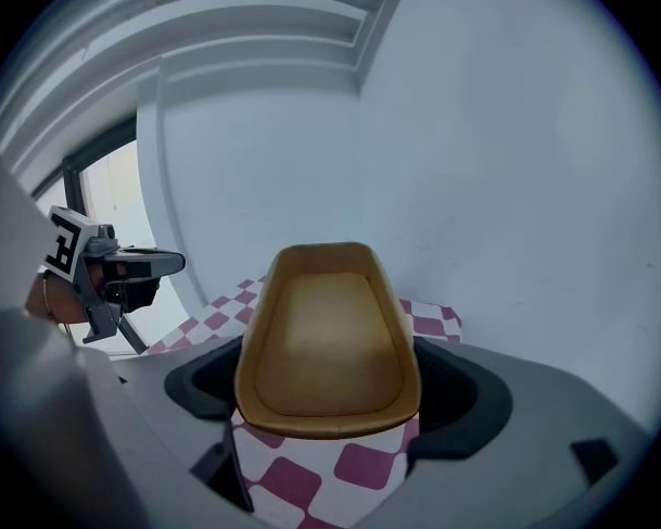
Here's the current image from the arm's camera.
front-most of the surface at [415, 123], the surface at [401, 244] - the surface at [415, 123]
front-most of the surface at [279, 216], the surface at [218, 316] - the surface at [218, 316]
front-most of the surface at [465, 312], the surface at [217, 292] - the surface at [465, 312]
the surface at [226, 216] distance from viewpoint - 63.1 centimetres
direct distance the surface at [465, 312]–the surface at [279, 216] - 80.8 centimetres
real distance the surface at [217, 292] to the surface at [218, 316] - 32.1 centimetres
